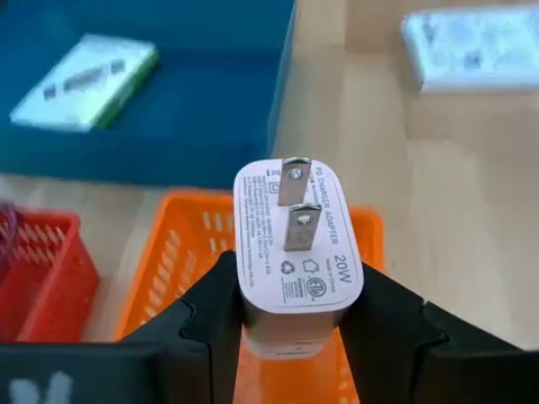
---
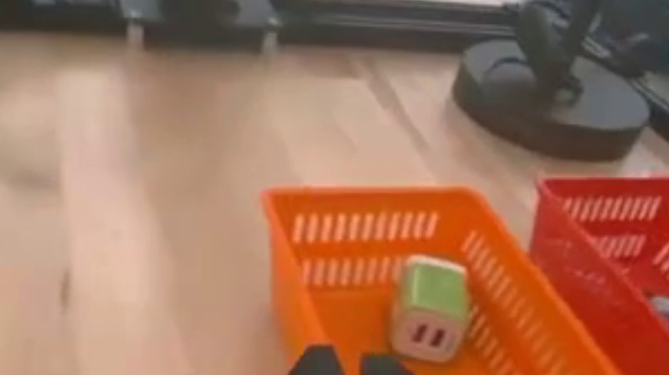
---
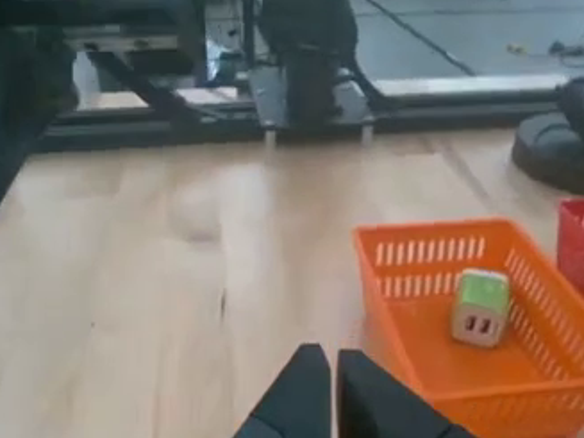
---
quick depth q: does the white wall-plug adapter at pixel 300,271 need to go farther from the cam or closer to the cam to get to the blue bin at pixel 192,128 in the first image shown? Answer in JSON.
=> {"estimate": "farther"}
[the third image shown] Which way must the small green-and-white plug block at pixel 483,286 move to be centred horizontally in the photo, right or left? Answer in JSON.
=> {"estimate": "left"}
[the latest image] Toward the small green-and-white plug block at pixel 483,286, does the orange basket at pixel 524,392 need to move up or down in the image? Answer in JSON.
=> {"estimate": "up"}
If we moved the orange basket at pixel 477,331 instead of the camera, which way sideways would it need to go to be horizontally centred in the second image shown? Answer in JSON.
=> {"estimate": "left"}
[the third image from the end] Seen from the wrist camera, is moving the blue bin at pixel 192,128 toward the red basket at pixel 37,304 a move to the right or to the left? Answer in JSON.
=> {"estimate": "left"}
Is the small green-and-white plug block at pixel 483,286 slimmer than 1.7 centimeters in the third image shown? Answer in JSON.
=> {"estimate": false}
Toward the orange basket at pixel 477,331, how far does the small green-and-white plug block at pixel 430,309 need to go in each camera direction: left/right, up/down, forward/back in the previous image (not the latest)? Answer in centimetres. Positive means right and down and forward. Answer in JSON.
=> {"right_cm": 2.6, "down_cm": 1.2, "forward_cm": 2.2}
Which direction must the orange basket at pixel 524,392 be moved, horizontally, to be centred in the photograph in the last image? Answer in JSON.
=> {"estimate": "left"}
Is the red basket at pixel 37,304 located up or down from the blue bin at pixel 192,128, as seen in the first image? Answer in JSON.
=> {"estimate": "down"}
